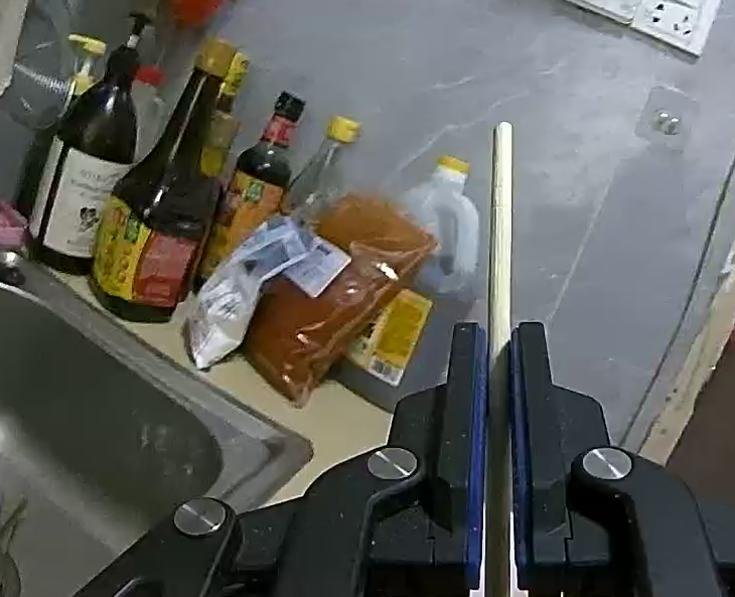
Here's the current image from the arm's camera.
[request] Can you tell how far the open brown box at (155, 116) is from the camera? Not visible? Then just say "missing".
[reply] missing
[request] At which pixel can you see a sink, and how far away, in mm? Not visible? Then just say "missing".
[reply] (14, 341), 504 mm
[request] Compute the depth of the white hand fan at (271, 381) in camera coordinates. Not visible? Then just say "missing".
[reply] missing
